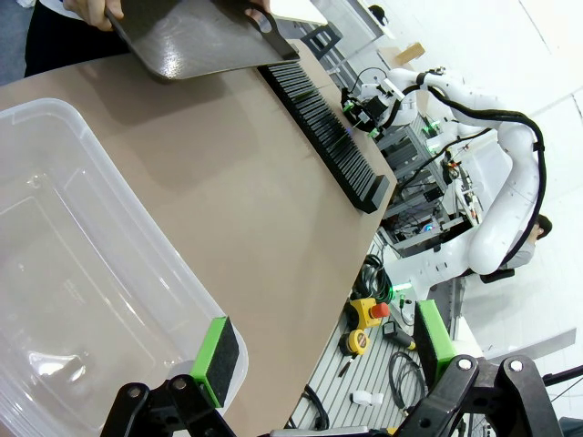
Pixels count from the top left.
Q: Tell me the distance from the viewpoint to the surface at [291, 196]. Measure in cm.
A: 63.9
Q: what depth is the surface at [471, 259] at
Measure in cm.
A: 78.4
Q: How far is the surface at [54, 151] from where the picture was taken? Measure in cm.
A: 28.0
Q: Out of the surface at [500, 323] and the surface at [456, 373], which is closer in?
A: surface at [456, 373]
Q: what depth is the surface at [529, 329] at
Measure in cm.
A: 210.5
